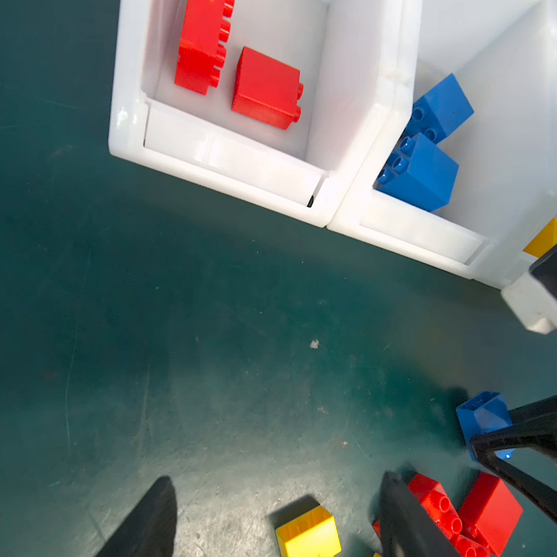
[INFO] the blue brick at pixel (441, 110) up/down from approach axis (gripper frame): 7.4 cm up.
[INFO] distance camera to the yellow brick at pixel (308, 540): 18.7 cm.
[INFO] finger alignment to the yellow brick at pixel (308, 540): 1.6 cm right, 11.8 cm down.
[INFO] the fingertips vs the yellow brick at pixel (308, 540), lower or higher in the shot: Higher.
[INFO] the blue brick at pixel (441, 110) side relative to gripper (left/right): Right.
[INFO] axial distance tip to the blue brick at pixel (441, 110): 20.1 cm.
